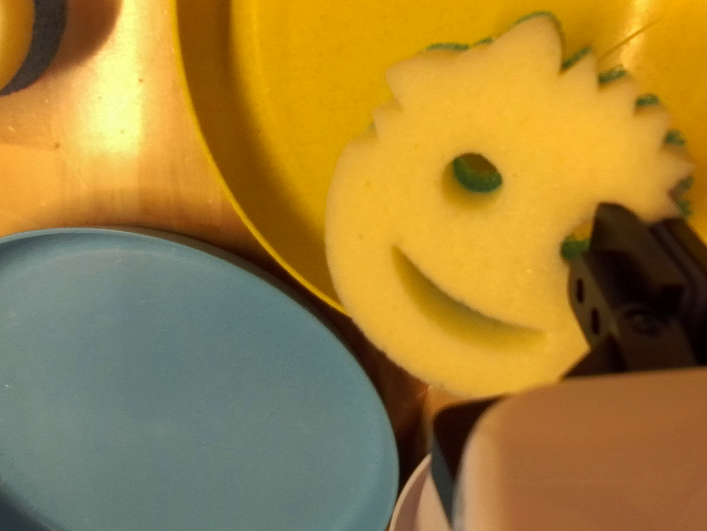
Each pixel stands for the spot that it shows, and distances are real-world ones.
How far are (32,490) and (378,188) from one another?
1.040 feet

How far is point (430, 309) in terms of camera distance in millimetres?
164

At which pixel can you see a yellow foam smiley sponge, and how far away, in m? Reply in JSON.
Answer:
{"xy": [511, 238], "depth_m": 0.150}

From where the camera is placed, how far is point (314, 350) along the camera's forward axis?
0.938 ft

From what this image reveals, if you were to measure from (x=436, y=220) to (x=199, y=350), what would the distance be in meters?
0.179

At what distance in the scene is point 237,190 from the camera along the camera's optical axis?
0.230 meters

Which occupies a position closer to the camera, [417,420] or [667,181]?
[667,181]

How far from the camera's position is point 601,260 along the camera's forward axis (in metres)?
0.135

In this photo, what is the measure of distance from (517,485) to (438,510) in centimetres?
28.4

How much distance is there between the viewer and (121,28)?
0.753ft

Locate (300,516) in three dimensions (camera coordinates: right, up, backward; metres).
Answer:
(-0.029, -0.142, -0.341)

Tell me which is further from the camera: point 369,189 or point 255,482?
point 255,482

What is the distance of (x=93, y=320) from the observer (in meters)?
0.294

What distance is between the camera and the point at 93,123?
24.9cm

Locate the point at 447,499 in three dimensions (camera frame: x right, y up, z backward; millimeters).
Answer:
(15, -37, -93)

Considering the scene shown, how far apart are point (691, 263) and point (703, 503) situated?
0.071 metres

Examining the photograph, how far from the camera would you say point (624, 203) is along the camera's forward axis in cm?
14.1

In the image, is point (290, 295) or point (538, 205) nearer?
point (538, 205)
